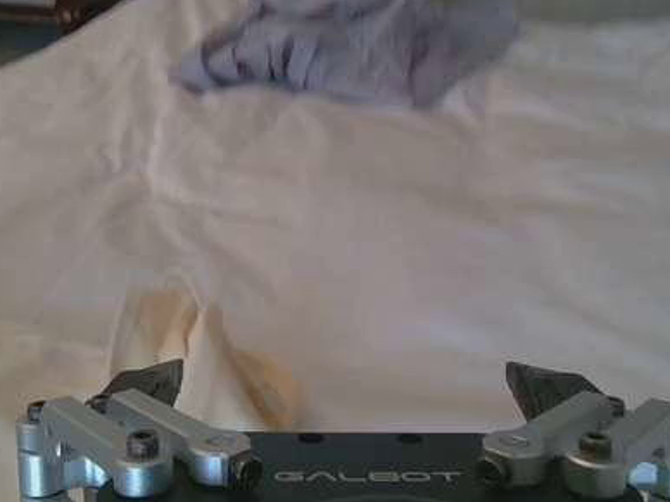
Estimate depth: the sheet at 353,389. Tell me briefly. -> Close to 499 millimeters.
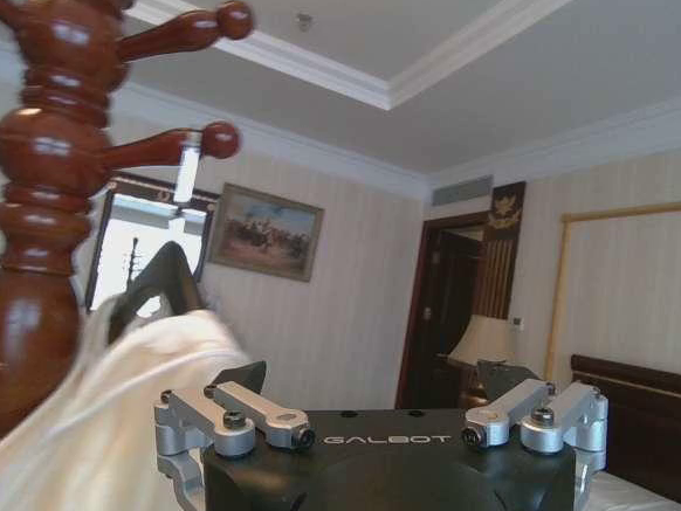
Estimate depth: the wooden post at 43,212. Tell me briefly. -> Close to 367 millimeters.
